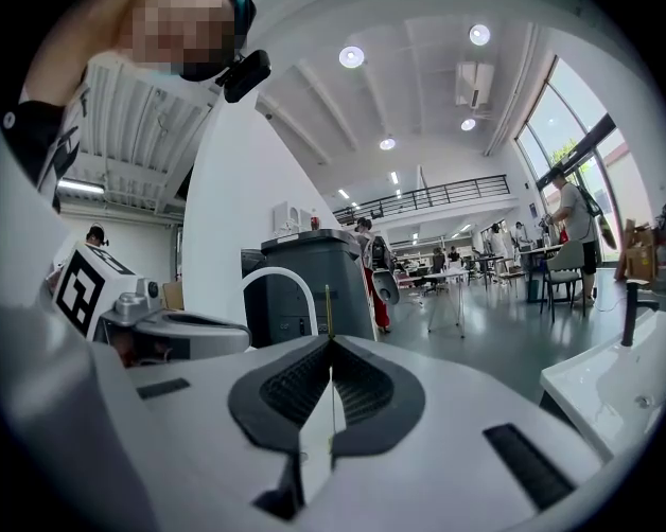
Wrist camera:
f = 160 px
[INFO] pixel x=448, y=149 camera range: 3.9 m
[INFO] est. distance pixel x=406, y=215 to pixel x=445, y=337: 4.5 m
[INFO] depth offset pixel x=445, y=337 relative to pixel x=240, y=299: 0.7 m
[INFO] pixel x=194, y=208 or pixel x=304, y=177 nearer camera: pixel x=194, y=208
